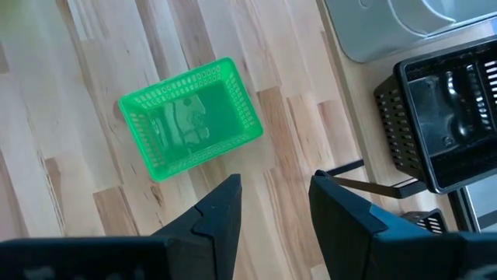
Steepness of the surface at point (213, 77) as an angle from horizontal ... 79°
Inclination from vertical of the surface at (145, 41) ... 90°
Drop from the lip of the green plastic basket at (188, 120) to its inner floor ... 5.6 cm
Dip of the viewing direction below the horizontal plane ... 81°
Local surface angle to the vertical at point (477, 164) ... 8°
